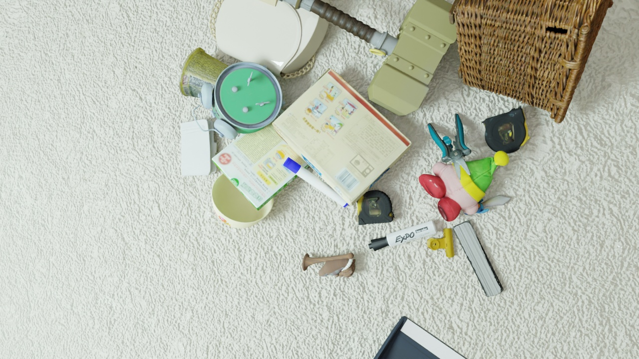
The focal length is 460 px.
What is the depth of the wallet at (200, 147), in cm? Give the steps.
Opposite edges: (197, 120), (198, 176)
Real size across the view ≈ 11.5 cm
Size in the image = √((198 − 197)² + (176 − 120)²) = 56 px
Distance = focal length × real size ÷ size in the image = 460 × 11.5 ÷ 56 = 94.5 cm
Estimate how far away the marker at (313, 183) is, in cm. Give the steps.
Opposite edges: (284, 160), (347, 204)
Real size across the view ≈ 14.3 cm
Size in the image = √((347 − 284)² + (204 − 160)²) = 77 px
Distance = focal length × real size ÷ size in the image = 460 × 14.3 ÷ 77 = 85.4 cm
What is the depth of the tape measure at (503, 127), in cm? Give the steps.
Opposite edges: (485, 139), (526, 125)
Real size across the view ≈ 7.5 cm
Size in the image = √((526 − 485)² + (139 − 125)²) = 43 px
Distance = focal length × real size ÷ size in the image = 460 × 7.5 ÷ 43 = 80.2 cm
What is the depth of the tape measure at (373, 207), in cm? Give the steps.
Opposite edges: (357, 207), (392, 207)
Real size across the view ≈ 6.5 cm
Size in the image = 392 − 357 = 35 px
Distance = focal length × real size ÷ size in the image = 460 × 6.5 ÷ 35 = 85.4 cm
